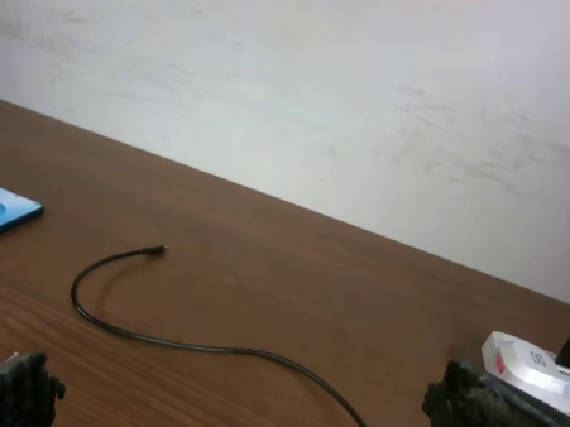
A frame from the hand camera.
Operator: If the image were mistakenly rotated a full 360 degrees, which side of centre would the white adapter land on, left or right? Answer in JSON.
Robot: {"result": "right"}
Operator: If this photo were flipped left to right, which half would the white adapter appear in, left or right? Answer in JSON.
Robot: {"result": "left"}
